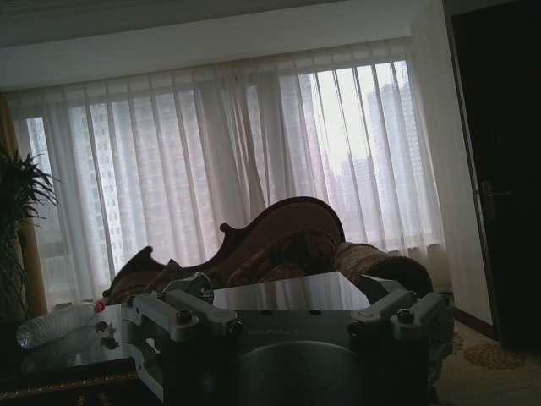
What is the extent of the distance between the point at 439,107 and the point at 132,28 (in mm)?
2025

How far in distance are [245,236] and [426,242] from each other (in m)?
1.682

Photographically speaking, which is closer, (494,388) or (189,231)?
(494,388)

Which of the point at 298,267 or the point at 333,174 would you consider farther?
the point at 333,174

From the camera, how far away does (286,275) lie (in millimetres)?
1857

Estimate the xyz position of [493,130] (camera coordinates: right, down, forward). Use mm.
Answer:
(1303, -425, 1878)

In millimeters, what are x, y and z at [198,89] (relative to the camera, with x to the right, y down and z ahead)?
(-593, -1005, 2865)

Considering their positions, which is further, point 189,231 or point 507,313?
point 189,231

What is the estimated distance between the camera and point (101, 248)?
2.834m

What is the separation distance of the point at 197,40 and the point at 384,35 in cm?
148.1

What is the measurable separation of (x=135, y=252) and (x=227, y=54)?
5.936ft

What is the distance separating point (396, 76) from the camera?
2.916 metres

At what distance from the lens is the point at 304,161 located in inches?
113.96

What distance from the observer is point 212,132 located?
2.866 meters

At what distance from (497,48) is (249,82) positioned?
1.801m

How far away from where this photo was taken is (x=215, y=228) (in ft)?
9.370

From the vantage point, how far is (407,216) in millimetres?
2893

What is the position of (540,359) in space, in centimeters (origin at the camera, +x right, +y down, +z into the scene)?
(146.7, 82.7, 175.4)

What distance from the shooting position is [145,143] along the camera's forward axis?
2850 mm

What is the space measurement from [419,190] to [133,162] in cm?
250.9

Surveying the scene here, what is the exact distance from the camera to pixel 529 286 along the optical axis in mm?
1873
